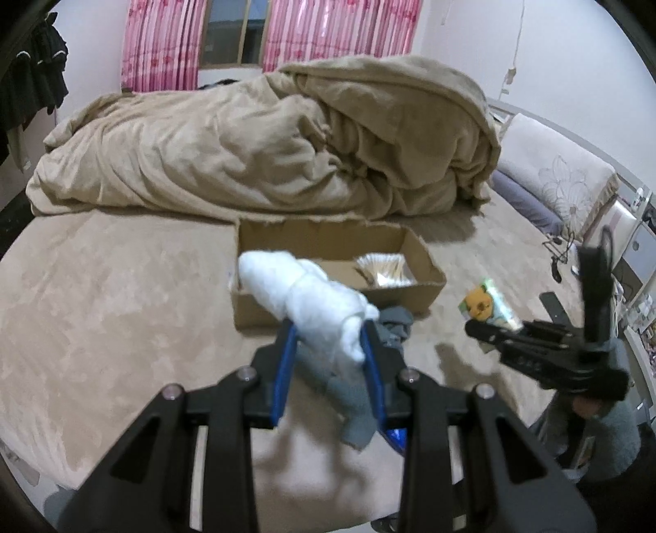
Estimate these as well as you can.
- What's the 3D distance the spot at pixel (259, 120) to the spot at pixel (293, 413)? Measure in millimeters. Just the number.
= 421
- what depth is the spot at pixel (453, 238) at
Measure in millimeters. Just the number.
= 531
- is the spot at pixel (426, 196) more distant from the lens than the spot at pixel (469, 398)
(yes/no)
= yes
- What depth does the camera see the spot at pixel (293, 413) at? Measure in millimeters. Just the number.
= 207
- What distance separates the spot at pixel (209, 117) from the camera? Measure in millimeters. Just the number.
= 377
